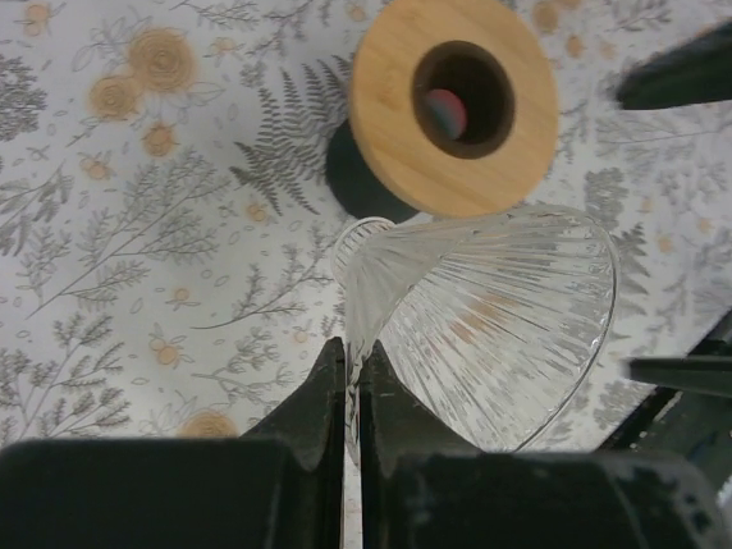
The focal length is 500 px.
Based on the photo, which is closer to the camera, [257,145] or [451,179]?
[451,179]

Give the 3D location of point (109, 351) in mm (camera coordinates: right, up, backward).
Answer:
(-171, -51, -329)

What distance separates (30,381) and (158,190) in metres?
0.148

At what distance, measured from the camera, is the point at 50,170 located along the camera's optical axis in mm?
321

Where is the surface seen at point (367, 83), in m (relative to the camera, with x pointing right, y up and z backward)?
(0.001, 0.091, -0.241)

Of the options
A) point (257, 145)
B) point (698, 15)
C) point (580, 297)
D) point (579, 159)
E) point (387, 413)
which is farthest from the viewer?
point (698, 15)

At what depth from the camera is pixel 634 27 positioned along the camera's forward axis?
0.491 metres

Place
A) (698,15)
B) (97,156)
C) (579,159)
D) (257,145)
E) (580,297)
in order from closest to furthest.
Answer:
(580,297)
(97,156)
(257,145)
(579,159)
(698,15)

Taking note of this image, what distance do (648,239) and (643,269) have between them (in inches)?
1.17

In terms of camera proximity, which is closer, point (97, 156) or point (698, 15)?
point (97, 156)

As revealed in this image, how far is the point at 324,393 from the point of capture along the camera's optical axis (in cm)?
9.9

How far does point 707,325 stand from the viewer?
51.0 cm

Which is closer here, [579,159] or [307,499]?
[307,499]

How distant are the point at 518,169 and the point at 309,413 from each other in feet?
0.711

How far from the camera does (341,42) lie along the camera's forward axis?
0.390 m

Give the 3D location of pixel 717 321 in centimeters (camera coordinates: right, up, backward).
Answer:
(36.4, -4.9, -51.6)

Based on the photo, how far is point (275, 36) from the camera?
0.374 m

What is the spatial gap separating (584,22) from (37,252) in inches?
19.47

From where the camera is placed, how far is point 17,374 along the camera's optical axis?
311 millimetres

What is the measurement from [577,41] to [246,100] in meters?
0.315

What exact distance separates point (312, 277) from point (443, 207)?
0.495 ft

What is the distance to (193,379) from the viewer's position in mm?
346

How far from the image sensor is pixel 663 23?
505 millimetres
